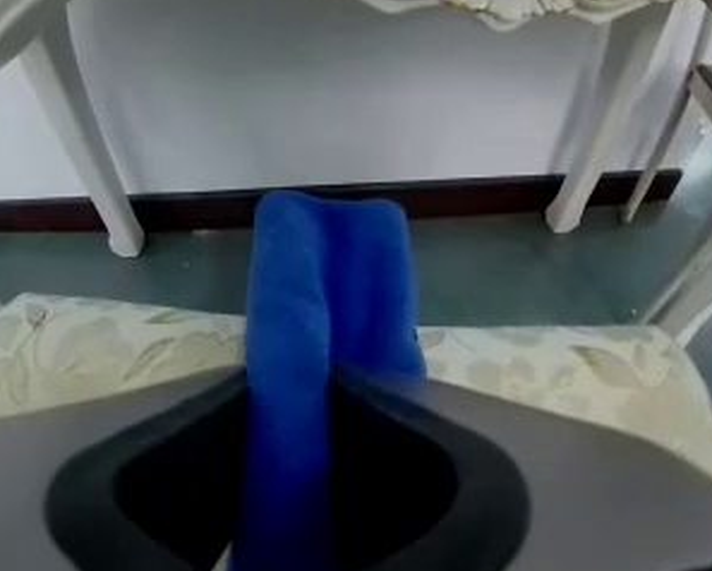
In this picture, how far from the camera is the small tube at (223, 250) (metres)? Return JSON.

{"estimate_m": null}

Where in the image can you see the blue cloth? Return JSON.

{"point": [327, 269]}

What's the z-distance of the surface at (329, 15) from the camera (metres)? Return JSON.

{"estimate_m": 0.436}

